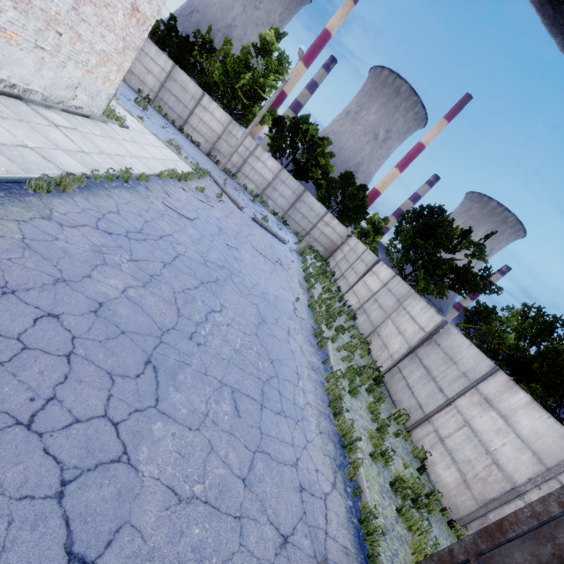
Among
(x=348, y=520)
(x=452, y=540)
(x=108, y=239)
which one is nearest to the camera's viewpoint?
(x=348, y=520)

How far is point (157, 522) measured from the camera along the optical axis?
3041 millimetres

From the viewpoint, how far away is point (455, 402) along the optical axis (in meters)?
9.37

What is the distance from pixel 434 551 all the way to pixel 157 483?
554 cm

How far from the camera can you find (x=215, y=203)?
14.8 m

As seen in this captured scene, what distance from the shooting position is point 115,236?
6.35m

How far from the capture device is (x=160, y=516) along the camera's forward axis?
310 centimetres

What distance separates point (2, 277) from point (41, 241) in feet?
3.80

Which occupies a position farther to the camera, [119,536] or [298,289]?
[298,289]

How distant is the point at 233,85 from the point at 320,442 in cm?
2691

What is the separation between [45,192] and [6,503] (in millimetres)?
5337

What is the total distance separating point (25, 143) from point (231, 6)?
9512 centimetres

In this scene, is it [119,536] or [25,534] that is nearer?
[25,534]

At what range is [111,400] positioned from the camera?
11.9ft

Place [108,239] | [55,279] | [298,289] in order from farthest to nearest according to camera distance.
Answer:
1. [298,289]
2. [108,239]
3. [55,279]

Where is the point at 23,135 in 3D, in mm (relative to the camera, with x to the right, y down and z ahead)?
(-6170, -3500, 6727)

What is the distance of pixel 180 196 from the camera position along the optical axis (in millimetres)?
11586

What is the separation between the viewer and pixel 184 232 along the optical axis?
30.2 ft

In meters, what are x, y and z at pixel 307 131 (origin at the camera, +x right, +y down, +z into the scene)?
(2.71, -15.63, 29.34)

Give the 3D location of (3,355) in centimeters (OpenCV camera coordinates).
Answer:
(-313, 83, 317)

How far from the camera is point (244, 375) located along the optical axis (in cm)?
593

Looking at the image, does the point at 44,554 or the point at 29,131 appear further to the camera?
the point at 29,131

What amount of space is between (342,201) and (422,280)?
1380cm
